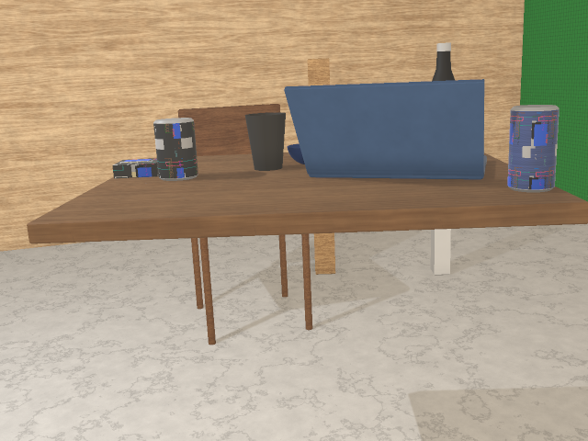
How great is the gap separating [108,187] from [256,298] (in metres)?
1.710

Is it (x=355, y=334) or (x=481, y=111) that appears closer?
(x=481, y=111)

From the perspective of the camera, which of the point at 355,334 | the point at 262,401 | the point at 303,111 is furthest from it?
the point at 355,334

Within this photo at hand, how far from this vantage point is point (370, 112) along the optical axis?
3.143ft

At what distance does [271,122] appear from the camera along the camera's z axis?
1166 mm

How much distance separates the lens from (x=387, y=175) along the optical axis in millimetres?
1053

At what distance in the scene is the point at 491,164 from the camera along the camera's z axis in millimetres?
1147

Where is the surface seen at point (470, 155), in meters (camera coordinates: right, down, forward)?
(0.282, -0.103, 0.976)

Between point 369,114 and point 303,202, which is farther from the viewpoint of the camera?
point 369,114

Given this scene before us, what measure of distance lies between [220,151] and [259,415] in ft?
3.762

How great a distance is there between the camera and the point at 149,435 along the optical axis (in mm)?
1728

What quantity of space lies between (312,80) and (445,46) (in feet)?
5.015

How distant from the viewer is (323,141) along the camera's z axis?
1.029 meters

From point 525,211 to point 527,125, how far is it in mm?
135

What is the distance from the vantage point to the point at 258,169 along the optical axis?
1203 millimetres

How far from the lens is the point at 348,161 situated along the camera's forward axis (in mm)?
1049

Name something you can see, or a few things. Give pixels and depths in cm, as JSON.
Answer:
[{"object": "cup", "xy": [266, 140], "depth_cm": 117.6}, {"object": "can", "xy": [175, 149], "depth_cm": 111.2}, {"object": "box", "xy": [136, 168], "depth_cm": 118.1}]

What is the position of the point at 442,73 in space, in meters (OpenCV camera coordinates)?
(0.320, -0.318, 1.320)
